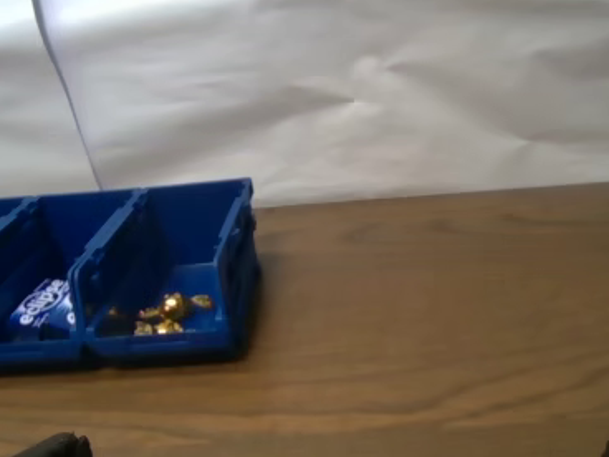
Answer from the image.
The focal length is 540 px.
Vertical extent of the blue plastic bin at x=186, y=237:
8.3 cm
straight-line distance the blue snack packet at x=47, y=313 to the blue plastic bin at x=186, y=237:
13.6 cm
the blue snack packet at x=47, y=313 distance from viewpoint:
40.4 cm
